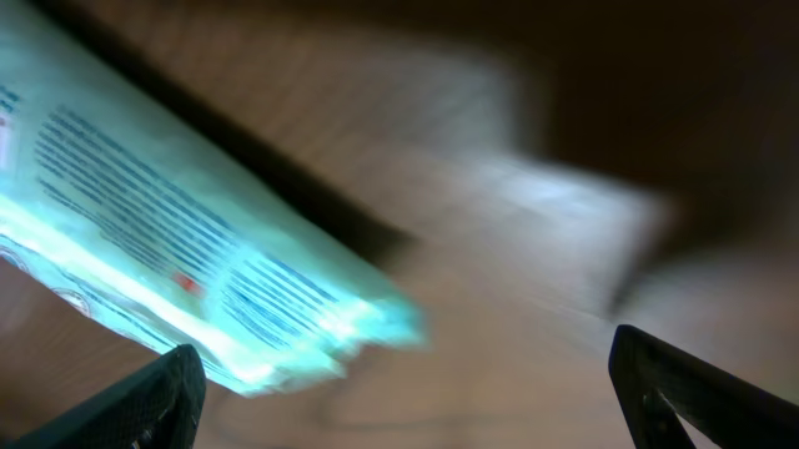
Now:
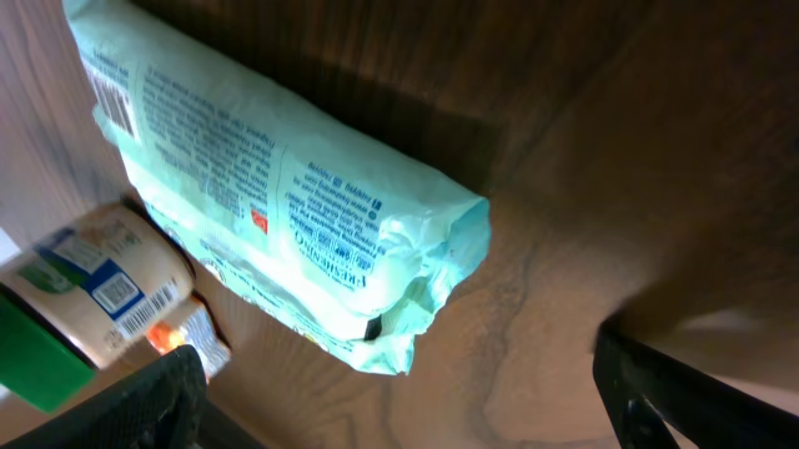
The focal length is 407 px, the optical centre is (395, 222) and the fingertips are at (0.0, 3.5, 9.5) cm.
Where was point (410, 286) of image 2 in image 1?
[335, 350]
